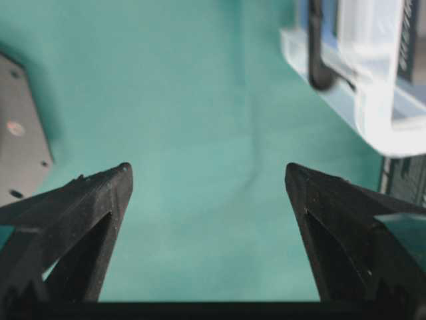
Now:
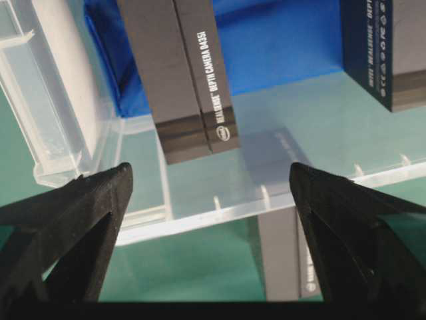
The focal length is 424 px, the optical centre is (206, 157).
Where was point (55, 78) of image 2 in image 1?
out of view
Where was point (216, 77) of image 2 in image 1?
out of view
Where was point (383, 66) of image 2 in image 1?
out of view
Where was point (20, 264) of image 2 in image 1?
on the gripper
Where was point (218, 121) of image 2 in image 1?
out of view
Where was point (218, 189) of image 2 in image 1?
out of view
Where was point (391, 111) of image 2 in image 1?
out of view
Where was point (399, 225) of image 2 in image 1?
on the gripper
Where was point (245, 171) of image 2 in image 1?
out of view
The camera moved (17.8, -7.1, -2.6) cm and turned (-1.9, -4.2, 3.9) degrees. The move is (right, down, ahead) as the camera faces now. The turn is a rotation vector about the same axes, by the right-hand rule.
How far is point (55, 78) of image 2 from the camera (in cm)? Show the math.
In image 1: out of view, so can't triangulate
Depth ≈ 22.1 cm
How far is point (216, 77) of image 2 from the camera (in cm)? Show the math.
In image 1: out of view, so can't triangulate
Depth ≈ 26.5 cm
